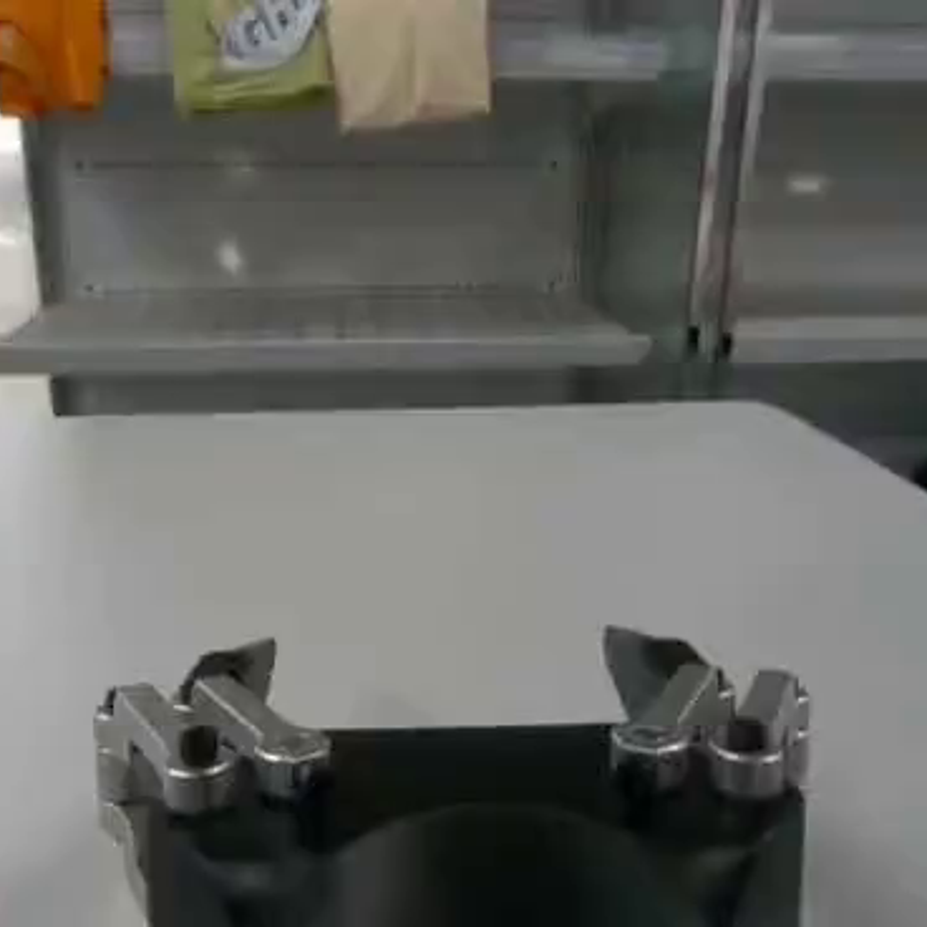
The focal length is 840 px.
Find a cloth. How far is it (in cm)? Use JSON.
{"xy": [411, 76], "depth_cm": 100.1}
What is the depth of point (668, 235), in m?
1.089
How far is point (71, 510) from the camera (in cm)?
42.4
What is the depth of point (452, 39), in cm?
99.4
